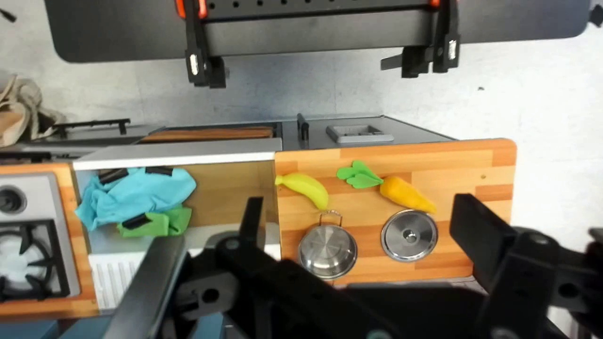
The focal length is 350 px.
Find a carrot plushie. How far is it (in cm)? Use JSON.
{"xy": [404, 192], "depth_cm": 54.9}
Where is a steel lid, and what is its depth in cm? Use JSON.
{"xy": [409, 245], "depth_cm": 59.8}
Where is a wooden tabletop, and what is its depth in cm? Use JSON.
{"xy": [452, 162], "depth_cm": 56.7}
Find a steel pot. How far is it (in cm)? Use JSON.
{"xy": [328, 252], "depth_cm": 59.4}
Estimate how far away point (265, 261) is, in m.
0.099
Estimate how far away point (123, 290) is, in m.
0.600
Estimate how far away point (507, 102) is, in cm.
113.7
